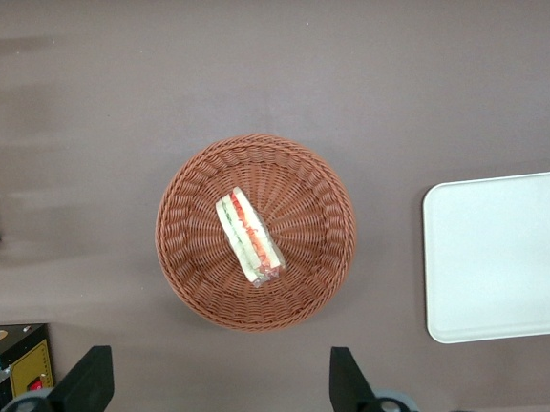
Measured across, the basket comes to 29.2 centimeters.
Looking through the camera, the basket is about 57.3 centimeters away.
